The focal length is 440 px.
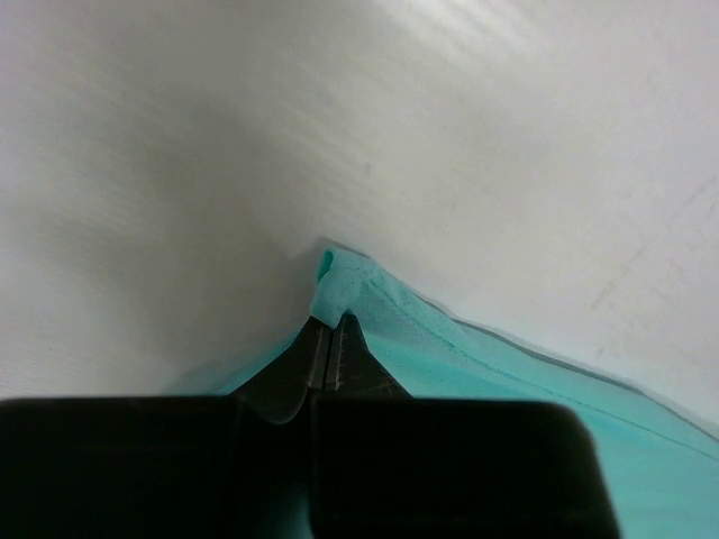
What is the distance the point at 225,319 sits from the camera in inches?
5.70

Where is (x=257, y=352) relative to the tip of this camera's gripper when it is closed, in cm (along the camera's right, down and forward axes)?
(-2.9, 1.0, 0.6)

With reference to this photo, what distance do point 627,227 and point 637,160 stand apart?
0.024 m

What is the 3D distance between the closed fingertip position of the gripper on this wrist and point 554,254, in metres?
0.077

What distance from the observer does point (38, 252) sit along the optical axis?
4.80 inches

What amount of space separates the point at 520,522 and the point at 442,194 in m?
0.111

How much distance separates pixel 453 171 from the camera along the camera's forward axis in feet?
0.417

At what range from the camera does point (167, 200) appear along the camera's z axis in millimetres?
119

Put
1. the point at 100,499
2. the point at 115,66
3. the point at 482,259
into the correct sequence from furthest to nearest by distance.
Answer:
the point at 482,259 > the point at 115,66 > the point at 100,499

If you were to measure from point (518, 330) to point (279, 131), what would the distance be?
4.50 inches

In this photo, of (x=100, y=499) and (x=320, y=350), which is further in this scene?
(x=320, y=350)

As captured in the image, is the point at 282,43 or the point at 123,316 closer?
the point at 282,43

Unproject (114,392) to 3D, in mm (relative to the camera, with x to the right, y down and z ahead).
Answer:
(-87, 41, 155)

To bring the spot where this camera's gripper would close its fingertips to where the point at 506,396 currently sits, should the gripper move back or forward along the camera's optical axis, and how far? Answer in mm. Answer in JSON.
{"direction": "forward", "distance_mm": 29}

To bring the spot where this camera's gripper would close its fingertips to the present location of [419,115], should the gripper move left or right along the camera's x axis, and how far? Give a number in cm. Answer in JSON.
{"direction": "right", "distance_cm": 2.2}

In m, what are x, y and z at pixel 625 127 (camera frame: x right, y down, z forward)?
(0.079, -0.044, 0.127)

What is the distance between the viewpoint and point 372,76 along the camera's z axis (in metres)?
0.109

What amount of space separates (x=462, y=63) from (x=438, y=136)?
0.062 feet

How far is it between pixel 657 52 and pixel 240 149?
114 mm

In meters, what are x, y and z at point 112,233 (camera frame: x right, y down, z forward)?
(-0.069, -0.013, 0.122)

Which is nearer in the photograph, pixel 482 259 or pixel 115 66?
pixel 115 66

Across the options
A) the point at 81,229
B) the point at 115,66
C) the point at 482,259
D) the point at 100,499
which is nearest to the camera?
the point at 100,499

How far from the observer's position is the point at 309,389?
0.083 meters

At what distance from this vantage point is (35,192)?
11.2 centimetres

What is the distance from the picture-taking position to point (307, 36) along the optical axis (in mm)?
102

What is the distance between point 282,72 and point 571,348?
0.491 ft

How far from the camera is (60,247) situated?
12.2cm
